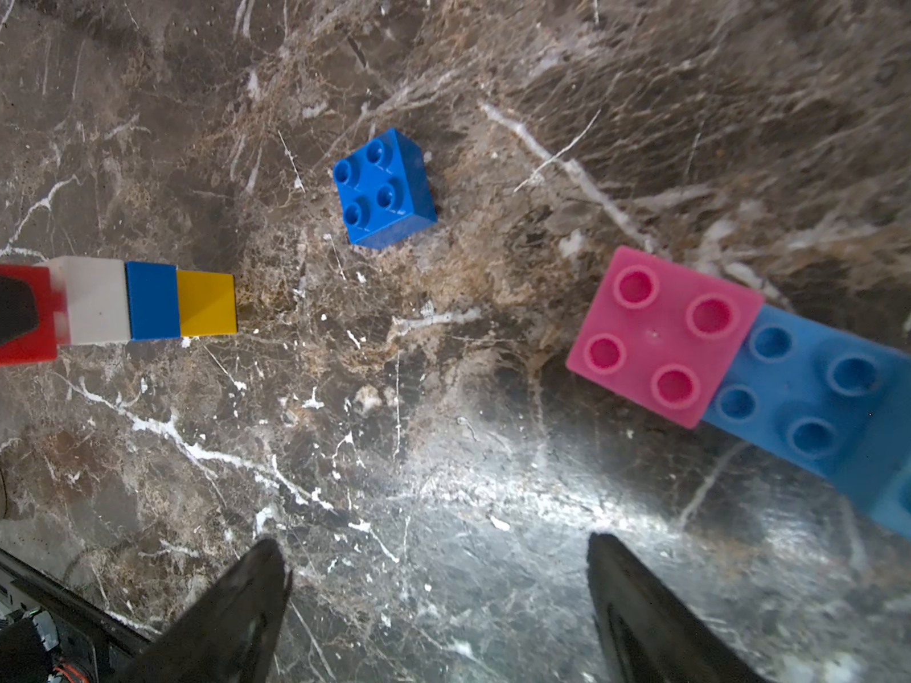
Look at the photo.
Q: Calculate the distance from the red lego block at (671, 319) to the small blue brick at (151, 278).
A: 0.200 m
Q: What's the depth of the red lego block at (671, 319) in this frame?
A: 0.089 m
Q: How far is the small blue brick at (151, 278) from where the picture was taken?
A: 0.170 m
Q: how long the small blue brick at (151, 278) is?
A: 0.031 m
